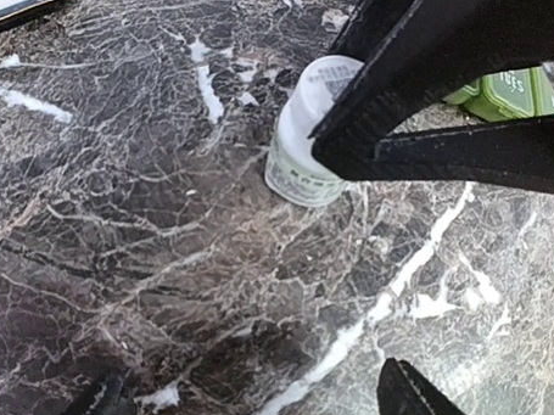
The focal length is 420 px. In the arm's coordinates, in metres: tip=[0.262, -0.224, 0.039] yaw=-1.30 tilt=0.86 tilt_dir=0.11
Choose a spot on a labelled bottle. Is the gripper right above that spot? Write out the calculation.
Labelled bottle: pixel (296, 175)
Where the gripper would land: (241, 378)
Error right in the image ~ 0.014 m
Error up in the image ~ 0.061 m
Image right, in the arm's axes = (cos(yaw), sin(yaw)) = (cos(-1.30), sin(-1.30)) = (0.267, -0.964)
Image up, in the arm's axes = (-sin(yaw), cos(yaw)) = (0.964, 0.267)
Move = error right * image right + error up * image up = 0.014 * (0.267, -0.964) + 0.061 * (0.964, 0.267) = (0.063, 0.003) m
Target = tip + move = (0.262, -0.224) + (0.063, 0.003) = (0.325, -0.221) m
Distance to move = sqrt(0.063**2 + 0.003**2) = 0.063 m
Lined up (within 0.02 m)? 0.063 >= 0.02, so no
